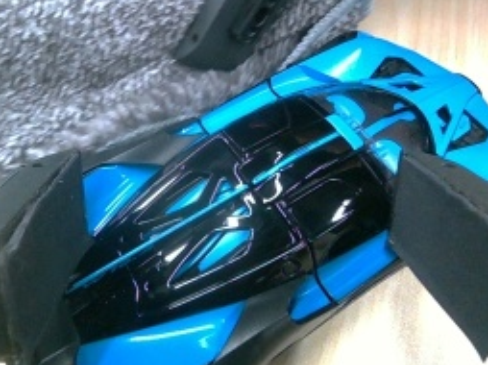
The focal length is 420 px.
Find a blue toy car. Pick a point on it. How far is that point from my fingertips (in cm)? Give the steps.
Where the fingertips would meet: at (233, 177), depth ≈ 11.4 cm
Blue toy car: at (239, 202), depth ≈ 9.9 cm
Forward = object depth - fingertip depth = 9.9 - 11.4 = -1.5 cm
Right of the fingertips ≈ 0.0 cm
Down from the fingertips ≈ 0.5 cm
Total distance = sqrt(forward^2 + right^2 + down^2) = sqrt((-1.5)^2 + 0.0^2 + 0.5^2) = 1.6 cm
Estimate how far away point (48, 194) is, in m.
0.074
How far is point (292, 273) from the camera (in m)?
0.095
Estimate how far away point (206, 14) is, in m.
0.124
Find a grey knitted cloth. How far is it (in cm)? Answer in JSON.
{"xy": [29, 43], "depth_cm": 11.5}
